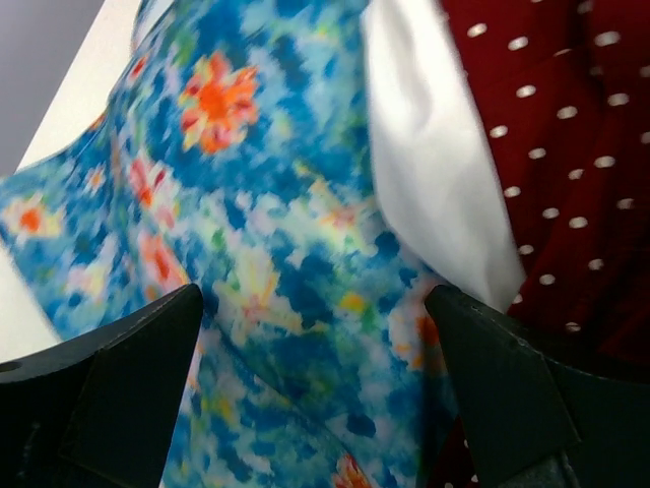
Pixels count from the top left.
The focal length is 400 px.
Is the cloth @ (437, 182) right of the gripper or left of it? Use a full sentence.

The lateral correction needed for the cloth @ (437, 182) is to the right.

